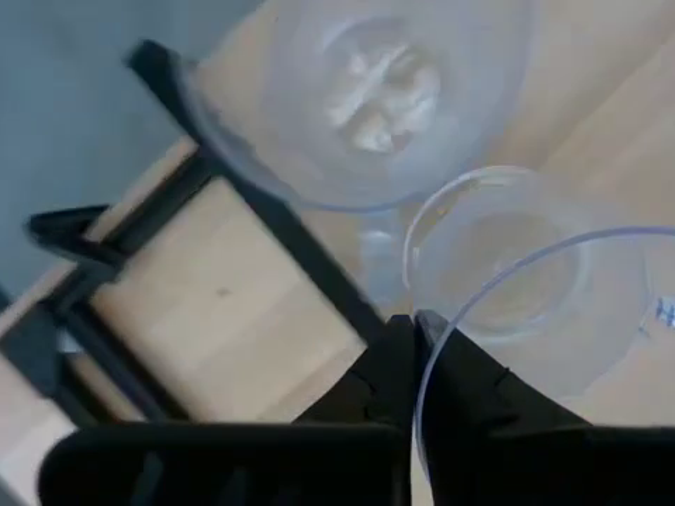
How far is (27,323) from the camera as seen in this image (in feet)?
1.254

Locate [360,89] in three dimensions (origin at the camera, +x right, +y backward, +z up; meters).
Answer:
(0.009, -0.168, 0.060)

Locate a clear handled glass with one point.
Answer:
(580, 283)

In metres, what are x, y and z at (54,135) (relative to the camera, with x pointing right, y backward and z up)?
(-0.744, -1.253, 0.309)

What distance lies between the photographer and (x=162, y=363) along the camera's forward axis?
38.2 cm

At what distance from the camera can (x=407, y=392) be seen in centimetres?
6.8

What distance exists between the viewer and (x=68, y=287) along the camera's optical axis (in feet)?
1.219

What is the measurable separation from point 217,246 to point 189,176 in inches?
2.17

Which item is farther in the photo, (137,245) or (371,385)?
(137,245)

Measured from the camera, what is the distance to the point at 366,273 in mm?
183

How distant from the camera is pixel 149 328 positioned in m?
0.377

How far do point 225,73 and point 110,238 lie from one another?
0.750 ft

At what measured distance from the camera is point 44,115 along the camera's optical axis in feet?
4.094

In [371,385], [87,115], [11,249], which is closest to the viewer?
[371,385]

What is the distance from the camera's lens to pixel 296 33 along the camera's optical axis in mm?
167

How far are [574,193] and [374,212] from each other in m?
0.075

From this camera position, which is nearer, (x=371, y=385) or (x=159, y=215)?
(x=371, y=385)

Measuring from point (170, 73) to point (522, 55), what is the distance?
0.128m
